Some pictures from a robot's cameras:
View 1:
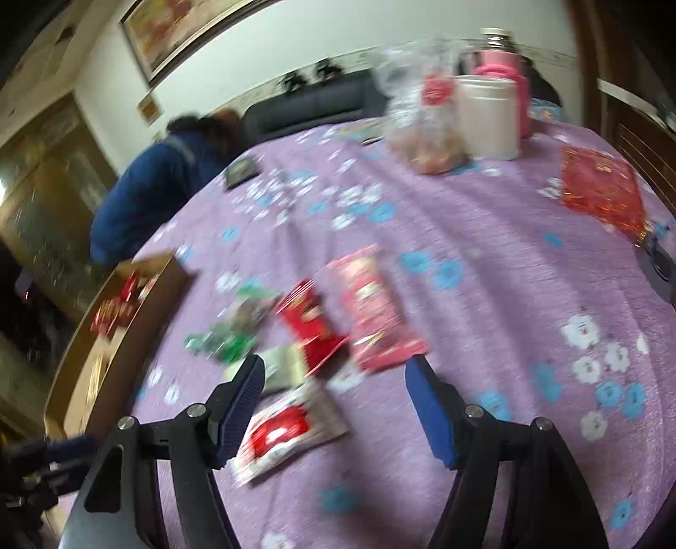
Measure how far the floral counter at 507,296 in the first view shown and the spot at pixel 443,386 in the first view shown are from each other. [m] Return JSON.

{"result_m": 0.095}

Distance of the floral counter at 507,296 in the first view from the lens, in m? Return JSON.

{"result_m": 0.141}

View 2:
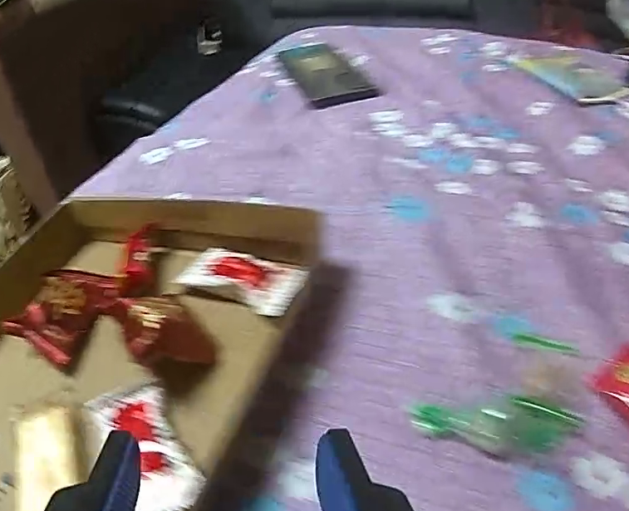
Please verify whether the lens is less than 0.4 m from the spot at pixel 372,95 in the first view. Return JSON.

{"result": false}

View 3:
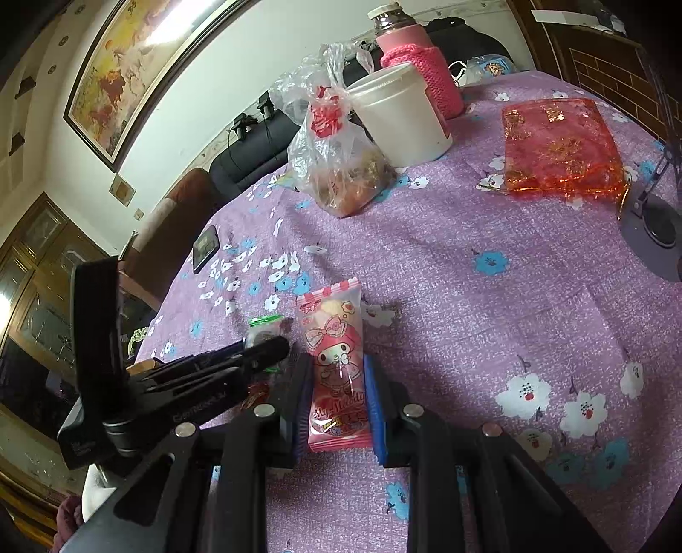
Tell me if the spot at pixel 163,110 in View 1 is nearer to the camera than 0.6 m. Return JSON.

{"result": false}

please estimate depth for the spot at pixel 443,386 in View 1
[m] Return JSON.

{"result_m": 0.087}

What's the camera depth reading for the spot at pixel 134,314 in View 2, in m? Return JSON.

{"result_m": 0.252}

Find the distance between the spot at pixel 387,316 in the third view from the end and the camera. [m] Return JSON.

{"result_m": 0.149}

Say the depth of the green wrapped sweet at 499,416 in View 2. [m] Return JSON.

{"result_m": 0.201}

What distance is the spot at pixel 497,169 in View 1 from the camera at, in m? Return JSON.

{"result_m": 0.235}

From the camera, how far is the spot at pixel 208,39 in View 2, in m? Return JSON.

{"result_m": 1.546}

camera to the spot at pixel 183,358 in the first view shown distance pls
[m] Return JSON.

{"result_m": 0.201}

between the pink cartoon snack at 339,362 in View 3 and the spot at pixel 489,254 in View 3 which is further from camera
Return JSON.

{"result": "spot at pixel 489,254 in View 3"}

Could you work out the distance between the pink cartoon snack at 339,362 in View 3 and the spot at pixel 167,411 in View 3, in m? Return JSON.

{"result_m": 0.089}

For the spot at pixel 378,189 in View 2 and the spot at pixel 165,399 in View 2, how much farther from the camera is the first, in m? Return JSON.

{"result_m": 0.118}

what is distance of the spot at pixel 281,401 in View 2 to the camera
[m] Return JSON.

{"result_m": 0.238}

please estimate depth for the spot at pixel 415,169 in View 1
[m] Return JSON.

{"result_m": 0.265}

